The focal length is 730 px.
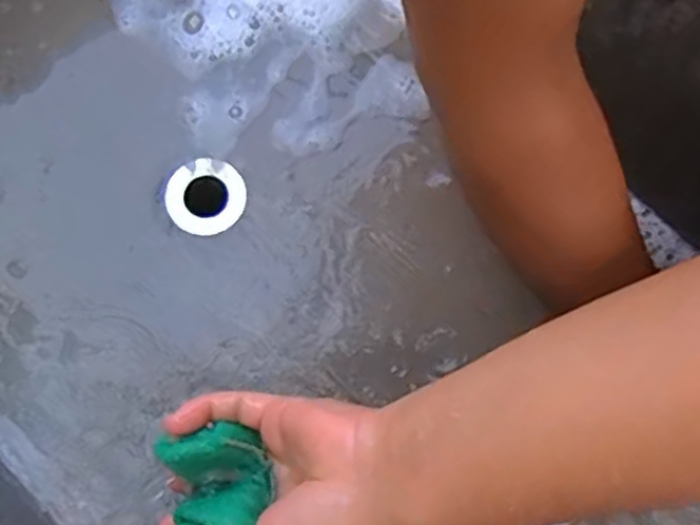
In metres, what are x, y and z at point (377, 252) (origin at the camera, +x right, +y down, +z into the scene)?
(0.020, -0.007, 0.532)

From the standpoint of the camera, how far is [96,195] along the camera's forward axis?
537mm

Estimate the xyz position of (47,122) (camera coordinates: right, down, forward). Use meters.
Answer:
(-0.231, -0.106, 0.549)

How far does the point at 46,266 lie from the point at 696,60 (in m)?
0.439

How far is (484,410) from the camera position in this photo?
26.1 centimetres

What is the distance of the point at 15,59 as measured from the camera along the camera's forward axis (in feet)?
1.846

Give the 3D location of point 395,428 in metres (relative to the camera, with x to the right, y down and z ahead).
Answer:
(0.018, 0.066, 0.287)

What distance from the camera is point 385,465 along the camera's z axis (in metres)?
0.277

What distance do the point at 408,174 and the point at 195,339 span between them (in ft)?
0.649

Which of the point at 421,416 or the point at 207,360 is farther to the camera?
the point at 207,360

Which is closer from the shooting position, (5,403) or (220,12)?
(5,403)

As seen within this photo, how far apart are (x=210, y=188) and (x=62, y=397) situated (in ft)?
0.614

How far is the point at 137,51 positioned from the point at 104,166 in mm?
99

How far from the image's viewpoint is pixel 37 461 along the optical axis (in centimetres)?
47.3

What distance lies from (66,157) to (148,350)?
6.38 inches

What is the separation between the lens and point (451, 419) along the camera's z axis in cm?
27.1

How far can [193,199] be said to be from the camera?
54.8cm

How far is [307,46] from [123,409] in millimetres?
309

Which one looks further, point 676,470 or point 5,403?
point 5,403

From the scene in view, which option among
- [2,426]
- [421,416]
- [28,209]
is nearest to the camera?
[421,416]

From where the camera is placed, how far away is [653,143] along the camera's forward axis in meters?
0.494

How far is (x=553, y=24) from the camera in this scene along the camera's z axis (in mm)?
312

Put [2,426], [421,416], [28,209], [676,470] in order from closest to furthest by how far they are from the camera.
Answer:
[676,470] < [421,416] < [2,426] < [28,209]
